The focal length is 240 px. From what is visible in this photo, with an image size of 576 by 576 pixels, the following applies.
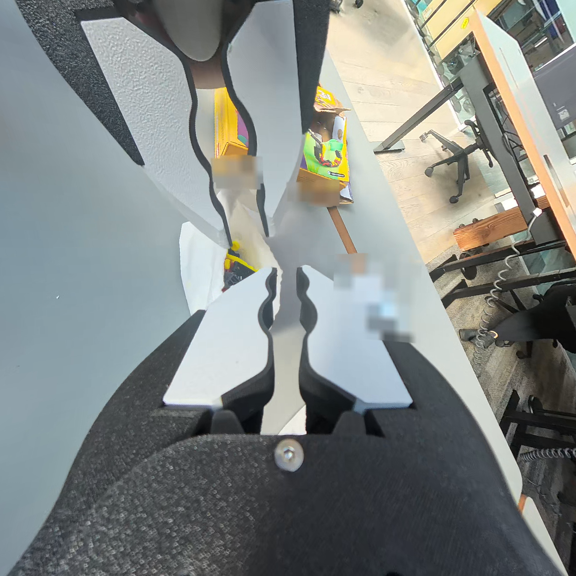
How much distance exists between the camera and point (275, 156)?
0.360 feet

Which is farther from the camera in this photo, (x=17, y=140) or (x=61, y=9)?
(x=17, y=140)

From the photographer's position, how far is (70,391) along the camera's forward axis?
0.561 ft

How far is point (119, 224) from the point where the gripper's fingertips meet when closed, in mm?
166

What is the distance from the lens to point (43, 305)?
174 millimetres

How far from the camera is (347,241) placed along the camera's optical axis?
1.161ft

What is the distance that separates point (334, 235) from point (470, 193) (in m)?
3.021

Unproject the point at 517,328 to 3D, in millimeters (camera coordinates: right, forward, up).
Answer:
(1635, 1721, -292)

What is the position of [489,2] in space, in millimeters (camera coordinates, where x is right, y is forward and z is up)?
(2243, 2695, 3187)

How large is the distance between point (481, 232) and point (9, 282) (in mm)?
2551

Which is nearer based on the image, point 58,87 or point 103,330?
point 103,330

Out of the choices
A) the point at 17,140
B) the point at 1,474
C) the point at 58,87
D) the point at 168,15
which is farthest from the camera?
the point at 58,87

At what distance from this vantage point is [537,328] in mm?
1682

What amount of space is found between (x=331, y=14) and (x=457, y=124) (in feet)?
6.294

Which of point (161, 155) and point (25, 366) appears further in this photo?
point (25, 366)

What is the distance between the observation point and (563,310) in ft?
5.294

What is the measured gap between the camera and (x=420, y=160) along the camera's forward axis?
2123 millimetres

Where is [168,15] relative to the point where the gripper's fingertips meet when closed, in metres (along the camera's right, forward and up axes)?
(-0.045, -0.052, 0.093)

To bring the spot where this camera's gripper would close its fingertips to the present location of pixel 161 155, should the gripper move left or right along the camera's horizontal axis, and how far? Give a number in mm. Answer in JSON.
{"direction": "left", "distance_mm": 51}

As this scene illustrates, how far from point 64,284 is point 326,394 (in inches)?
8.48

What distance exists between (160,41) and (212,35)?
0.032 meters

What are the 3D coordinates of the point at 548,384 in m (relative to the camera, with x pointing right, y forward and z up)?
(2.652, 2.463, -0.980)

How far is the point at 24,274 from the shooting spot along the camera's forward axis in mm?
173

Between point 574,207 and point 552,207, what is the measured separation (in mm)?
265

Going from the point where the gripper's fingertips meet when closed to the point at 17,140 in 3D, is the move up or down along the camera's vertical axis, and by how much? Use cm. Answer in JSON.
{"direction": "up", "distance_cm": 10.4}

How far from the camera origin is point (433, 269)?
5.884 ft

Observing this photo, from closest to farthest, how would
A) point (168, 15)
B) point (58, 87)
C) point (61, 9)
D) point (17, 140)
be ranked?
point (61, 9)
point (168, 15)
point (17, 140)
point (58, 87)
